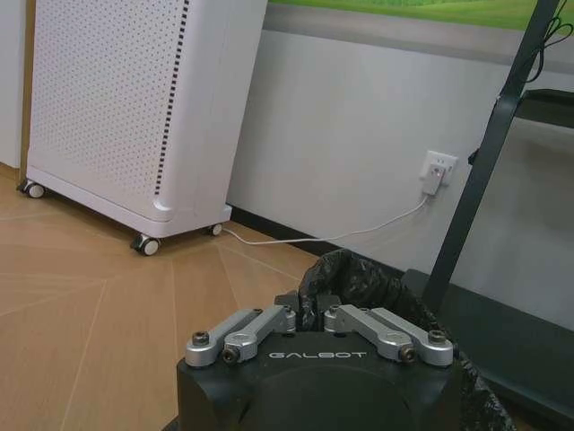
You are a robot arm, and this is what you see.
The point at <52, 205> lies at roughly 1.08 m from the camera.
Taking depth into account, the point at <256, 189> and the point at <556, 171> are 0.90 m apart.
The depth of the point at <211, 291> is 0.84 m.
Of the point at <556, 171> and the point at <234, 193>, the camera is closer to the point at <556, 171>.
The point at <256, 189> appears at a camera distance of 1.30 m.
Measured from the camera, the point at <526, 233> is 0.95 m away.
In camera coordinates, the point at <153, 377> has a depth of 0.55 m.
